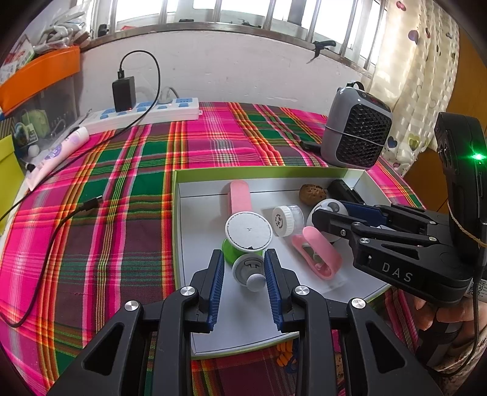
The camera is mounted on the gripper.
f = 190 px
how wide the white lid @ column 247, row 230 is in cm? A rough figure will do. 3
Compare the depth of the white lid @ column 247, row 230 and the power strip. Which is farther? power strip
